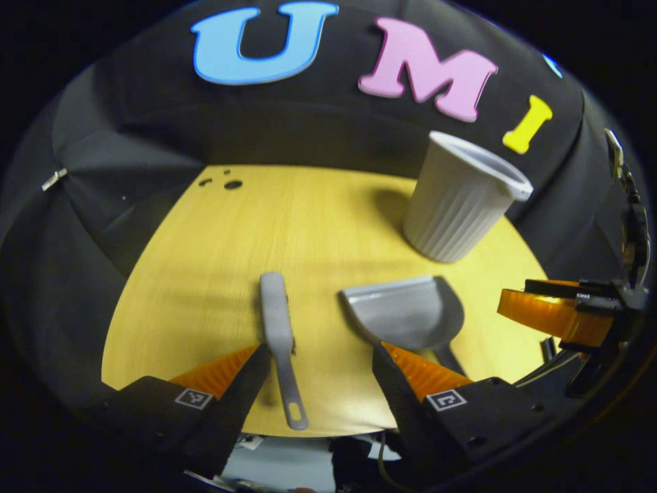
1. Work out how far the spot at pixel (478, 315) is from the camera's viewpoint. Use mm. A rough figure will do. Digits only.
358
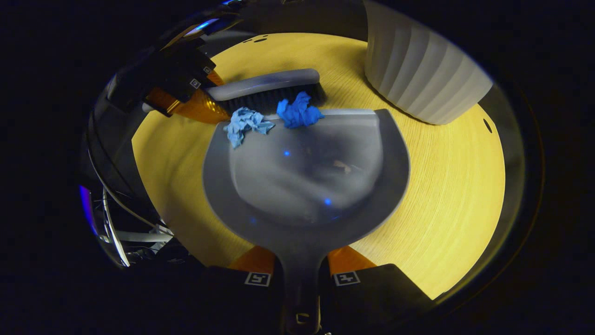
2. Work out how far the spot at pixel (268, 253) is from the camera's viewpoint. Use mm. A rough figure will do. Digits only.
96
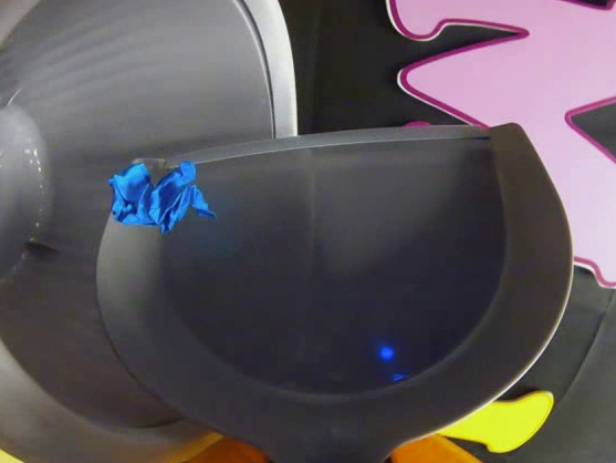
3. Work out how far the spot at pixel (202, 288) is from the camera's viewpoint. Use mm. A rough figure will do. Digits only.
153
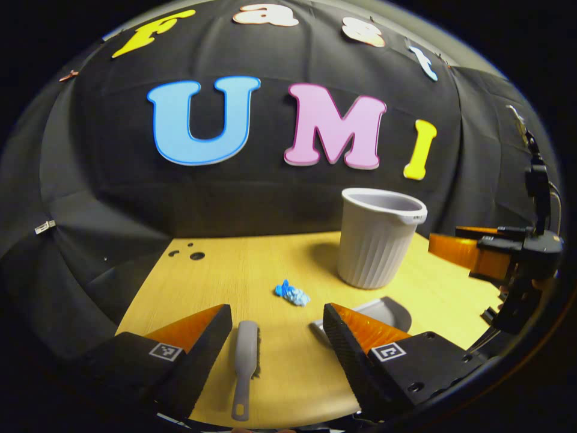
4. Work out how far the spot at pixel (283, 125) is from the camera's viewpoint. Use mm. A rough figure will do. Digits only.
534
